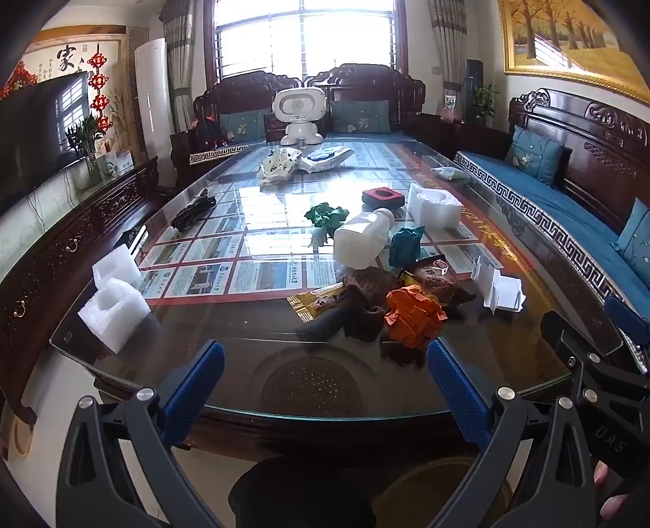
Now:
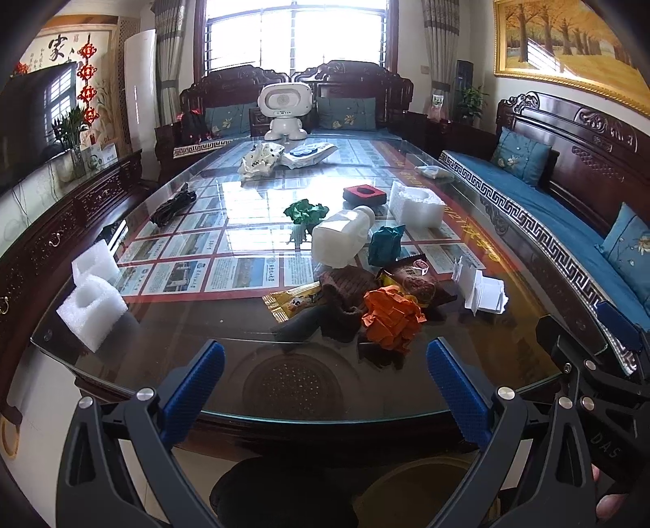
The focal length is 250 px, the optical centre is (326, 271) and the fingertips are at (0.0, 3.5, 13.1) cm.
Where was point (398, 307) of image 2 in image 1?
[419, 306]
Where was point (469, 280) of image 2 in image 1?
[488, 279]
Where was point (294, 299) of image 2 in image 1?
[319, 299]
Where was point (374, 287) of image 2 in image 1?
[396, 287]
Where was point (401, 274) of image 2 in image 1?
[422, 274]
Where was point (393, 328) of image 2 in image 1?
[416, 327]
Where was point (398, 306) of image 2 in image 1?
[420, 305]
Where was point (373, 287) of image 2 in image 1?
[395, 287]
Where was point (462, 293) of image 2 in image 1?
[480, 292]
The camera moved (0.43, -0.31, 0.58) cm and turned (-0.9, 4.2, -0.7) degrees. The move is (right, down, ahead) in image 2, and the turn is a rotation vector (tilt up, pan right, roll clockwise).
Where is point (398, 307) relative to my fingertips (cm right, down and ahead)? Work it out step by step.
Same point in image 1: (419, 306)
Lens distortion: small
Without the rotation = (419, 306) rotated by (0.9, -4.2, 0.7) degrees = (398, 302)
Shift in y = 302 - 307 = -5 px, too small to triangulate
Depth by eye: about 22.0 cm
Right of the camera: about 6.5 cm
Down from the camera: about 3.3 cm
From the fingertips = (right, down, depth) - fingertips = (6.5, 3.3, 22.0) - (0.0, 3.5, 13.1) = (6.5, -0.2, 8.9) cm
Between the fingers? no
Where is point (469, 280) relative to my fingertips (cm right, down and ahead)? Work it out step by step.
Same point in image 1: (488, 279)
Lens distortion: too large to triangulate
Depth by eye: about 28.9 cm
Right of the camera: about 18.8 cm
Down from the camera: about 1.1 cm
From the fingertips = (right, down, depth) - fingertips = (18.8, 1.1, 28.9) - (0.0, 3.5, 13.1) = (18.8, -2.4, 15.8) cm
Between the fingers? no
